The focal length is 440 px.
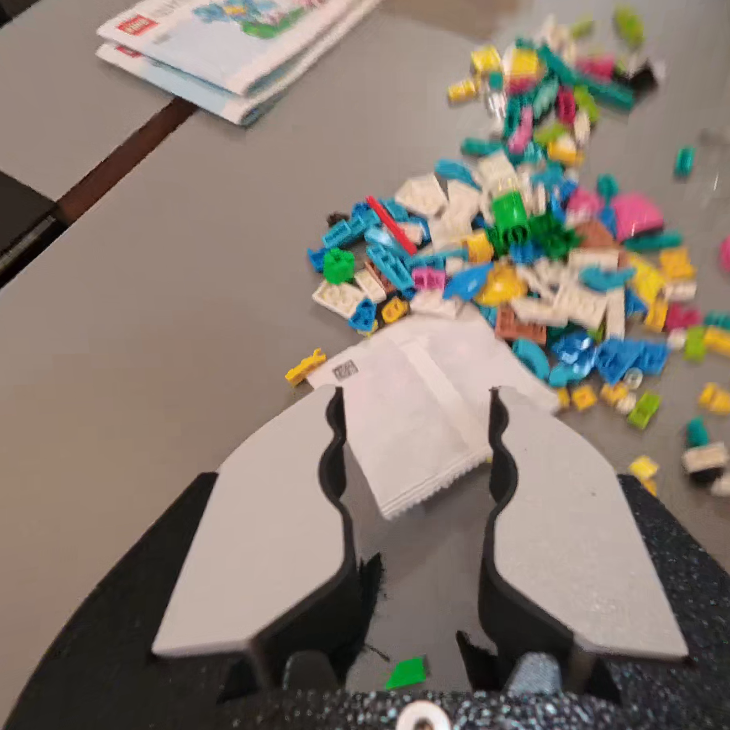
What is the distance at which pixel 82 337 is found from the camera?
0.253m

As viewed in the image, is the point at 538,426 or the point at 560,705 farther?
the point at 538,426

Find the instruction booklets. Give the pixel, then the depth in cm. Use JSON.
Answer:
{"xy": [255, 7], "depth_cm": 35.8}

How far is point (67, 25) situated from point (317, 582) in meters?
0.455

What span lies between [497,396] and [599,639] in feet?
0.222

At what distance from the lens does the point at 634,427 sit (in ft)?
0.618

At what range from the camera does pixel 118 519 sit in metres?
0.205

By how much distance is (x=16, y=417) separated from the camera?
0.236 metres

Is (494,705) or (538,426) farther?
(538,426)

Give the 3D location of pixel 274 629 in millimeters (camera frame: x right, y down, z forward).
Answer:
(-13, 38, 61)

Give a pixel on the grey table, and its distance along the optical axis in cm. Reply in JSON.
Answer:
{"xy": [146, 294], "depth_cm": 26.1}

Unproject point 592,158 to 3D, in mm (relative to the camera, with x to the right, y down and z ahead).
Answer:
(136, -118, 266)

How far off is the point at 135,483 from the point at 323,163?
8.11 inches

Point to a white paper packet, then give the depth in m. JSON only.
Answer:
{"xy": [416, 408], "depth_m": 0.205}

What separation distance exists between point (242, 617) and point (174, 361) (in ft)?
0.639

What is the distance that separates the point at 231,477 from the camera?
9.2 centimetres

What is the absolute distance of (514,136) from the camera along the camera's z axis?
0.263 m

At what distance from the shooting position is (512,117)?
0.278 meters

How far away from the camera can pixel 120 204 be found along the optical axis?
293 mm
